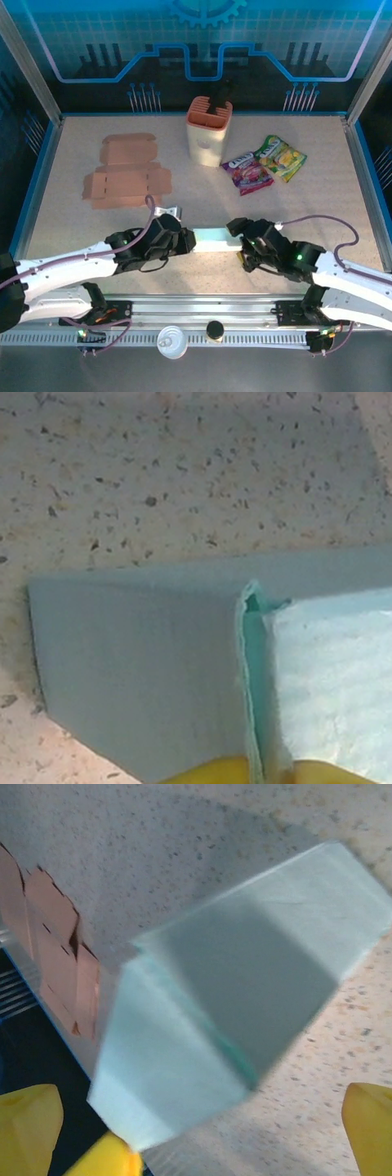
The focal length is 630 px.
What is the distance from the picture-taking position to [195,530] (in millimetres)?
204

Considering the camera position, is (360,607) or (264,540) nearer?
(360,607)

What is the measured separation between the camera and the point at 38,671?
0.178m

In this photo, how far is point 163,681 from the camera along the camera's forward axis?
11.8 cm

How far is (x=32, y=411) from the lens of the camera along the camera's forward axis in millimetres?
180

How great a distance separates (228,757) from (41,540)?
0.353 ft

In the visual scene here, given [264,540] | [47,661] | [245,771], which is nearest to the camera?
[245,771]

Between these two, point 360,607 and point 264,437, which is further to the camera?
point 264,437

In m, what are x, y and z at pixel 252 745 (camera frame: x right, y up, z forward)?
(0.009, -0.024, 0.095)

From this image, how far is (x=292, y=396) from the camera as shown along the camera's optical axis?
225mm

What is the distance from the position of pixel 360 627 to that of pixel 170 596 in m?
0.033

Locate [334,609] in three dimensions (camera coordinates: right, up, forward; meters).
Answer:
(0.021, -0.003, 0.095)

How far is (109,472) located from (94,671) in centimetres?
7.0

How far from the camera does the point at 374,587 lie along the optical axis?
0.331ft

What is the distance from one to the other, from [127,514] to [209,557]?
31 millimetres

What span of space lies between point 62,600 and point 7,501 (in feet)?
0.124

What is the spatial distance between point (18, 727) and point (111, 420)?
0.091m

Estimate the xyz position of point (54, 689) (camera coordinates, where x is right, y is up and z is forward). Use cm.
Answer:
(-3.6, -2.6, 16.9)

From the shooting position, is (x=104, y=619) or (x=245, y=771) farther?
(x=104, y=619)

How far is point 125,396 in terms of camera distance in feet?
0.633

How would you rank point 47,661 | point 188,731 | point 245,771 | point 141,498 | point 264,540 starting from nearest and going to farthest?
point 245,771 < point 188,731 < point 47,661 < point 141,498 < point 264,540

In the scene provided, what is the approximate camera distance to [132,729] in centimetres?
13.3

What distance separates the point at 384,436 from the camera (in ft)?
0.813
